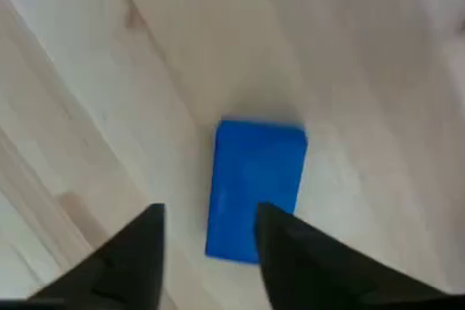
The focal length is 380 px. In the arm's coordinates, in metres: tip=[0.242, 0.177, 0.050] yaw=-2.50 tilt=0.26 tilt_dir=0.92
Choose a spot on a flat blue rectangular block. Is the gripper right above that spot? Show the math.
Flat blue rectangular block: pixel (255, 190)
Going straight down, the gripper lands at: (238, 155)
Offset right in the picture ≈ 0.009 m
Offset up in the picture ≈ -0.015 m
Picture right, in the arm's axes = (cos(yaw), sin(yaw)) = (cos(-2.50), sin(-2.50)) = (-0.801, -0.598)
Picture up, in the arm's axes = (-sin(yaw), cos(yaw)) = (0.598, -0.801)
Move = offset right × picture right + offset up × picture up = 0.009 × (-0.801, -0.598) + (-0.015) × (0.598, -0.801) = (-0.016, 0.007) m
Goal = tip + move = (0.242, 0.177) + (-0.016, 0.007) = (0.226, 0.184) m
Length of the move = √((-0.016)² + 0.007²) = 0.017 m
Lined up (within 0.02 m)? 0.017 < 0.02, so yes
